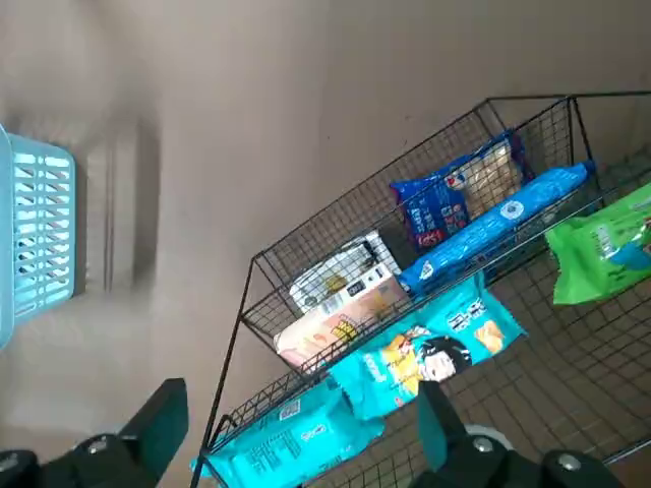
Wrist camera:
Question: If the image is split into two equal columns numbered 0 and 1 from the left, which holds the teal chips bag at (427, 351), column 0 or column 1?
A: column 0 B: column 1
Answer: B

Question: To look directly at the green bag at (601, 249), should a person sharing the camera's viewpoint turn right or left?
A: left B: right
Answer: B

Question: With pixel columns counted from the left edge, is the centre column minus the teal chips bag at (427, 351)'s column positive or negative?
A: negative B: positive
Answer: A

